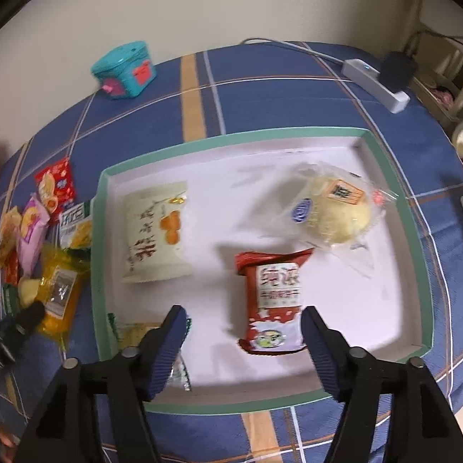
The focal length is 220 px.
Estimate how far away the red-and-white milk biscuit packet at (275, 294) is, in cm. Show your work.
Real span ≈ 7.3 cm
Edges: (274, 253), (278, 354)
Apparent span = sqrt((278 - 274)^2 + (354 - 253)^2) = 101 px
Distance = focal length * real span / apparent span = 220 * 7.3 / 101 = 15.9 cm
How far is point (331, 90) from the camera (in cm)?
23.3
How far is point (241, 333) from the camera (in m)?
0.169
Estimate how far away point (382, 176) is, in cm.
17.9
